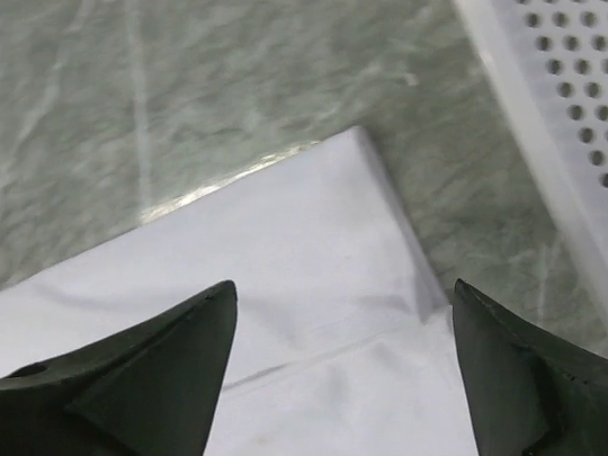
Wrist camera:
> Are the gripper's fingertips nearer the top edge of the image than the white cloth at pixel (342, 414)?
yes
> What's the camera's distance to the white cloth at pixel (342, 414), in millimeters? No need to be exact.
264
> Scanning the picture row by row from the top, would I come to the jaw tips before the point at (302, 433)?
yes
